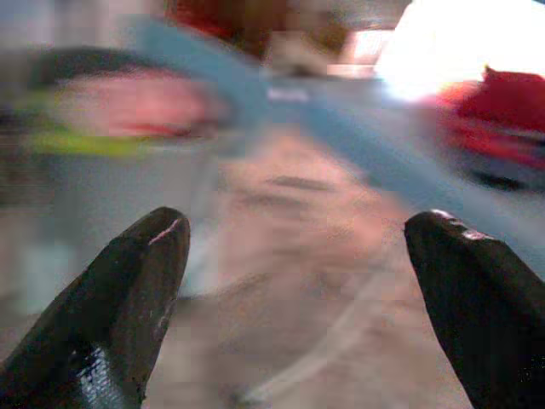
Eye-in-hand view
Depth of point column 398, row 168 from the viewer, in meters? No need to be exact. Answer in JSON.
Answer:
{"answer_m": 0.28}
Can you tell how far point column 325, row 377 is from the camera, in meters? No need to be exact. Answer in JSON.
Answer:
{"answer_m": 0.88}
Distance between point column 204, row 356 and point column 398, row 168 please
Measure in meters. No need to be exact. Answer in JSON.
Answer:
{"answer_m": 0.75}
